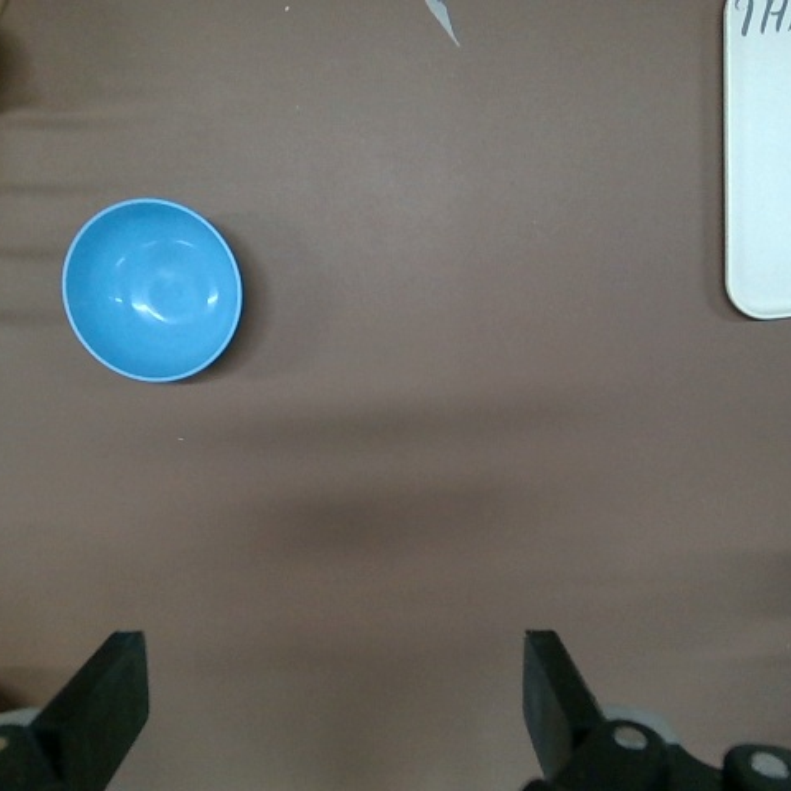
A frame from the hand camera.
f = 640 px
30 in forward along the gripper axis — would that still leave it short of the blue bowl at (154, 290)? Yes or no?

No.

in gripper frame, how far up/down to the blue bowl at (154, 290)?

Move 121 mm up.

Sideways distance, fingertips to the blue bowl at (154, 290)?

That's 171 mm to the left.

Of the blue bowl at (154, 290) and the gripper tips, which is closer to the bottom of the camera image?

The gripper tips are closer to the bottom edge than the blue bowl at (154, 290).

